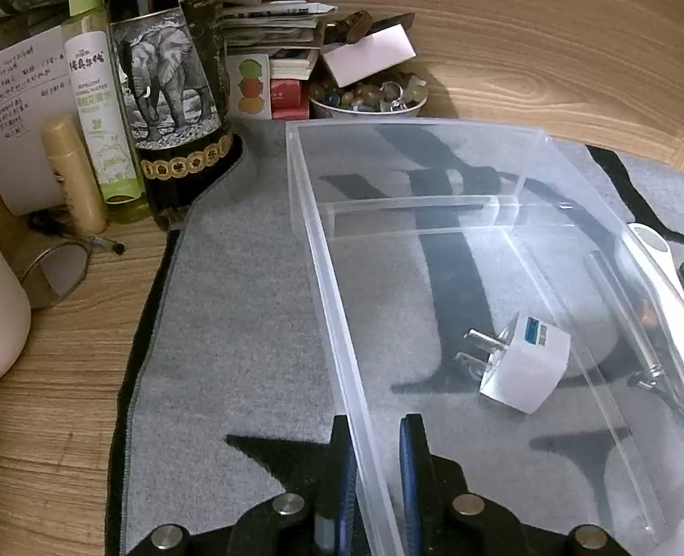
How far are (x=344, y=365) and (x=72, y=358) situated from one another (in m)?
0.194

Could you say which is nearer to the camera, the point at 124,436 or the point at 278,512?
the point at 278,512

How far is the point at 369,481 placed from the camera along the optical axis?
8.9cm

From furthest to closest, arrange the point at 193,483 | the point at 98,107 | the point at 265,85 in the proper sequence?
the point at 265,85, the point at 98,107, the point at 193,483

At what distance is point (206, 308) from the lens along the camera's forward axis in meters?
0.215

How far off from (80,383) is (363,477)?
0.188 m

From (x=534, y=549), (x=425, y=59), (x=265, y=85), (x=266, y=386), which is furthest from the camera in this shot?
(x=425, y=59)

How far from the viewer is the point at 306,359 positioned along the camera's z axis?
193mm

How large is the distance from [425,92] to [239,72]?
167 millimetres

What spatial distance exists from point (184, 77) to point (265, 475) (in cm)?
21.1

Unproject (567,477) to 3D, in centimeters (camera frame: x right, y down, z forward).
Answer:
(10.6, 9.3, 14.9)

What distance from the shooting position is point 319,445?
163 millimetres

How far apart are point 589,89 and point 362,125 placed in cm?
36.2

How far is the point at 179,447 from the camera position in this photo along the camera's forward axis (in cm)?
16.1

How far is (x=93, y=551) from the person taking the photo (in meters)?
0.128

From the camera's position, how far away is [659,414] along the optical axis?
0.539ft

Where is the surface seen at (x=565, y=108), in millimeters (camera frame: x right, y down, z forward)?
(262, -216, 399)

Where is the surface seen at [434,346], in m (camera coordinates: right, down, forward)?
(0.048, 0.035, 0.200)

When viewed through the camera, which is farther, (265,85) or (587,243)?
(265,85)

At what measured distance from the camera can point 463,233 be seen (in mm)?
260

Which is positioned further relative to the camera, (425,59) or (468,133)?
(425,59)

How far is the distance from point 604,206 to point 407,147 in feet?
0.379

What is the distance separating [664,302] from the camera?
0.140 meters
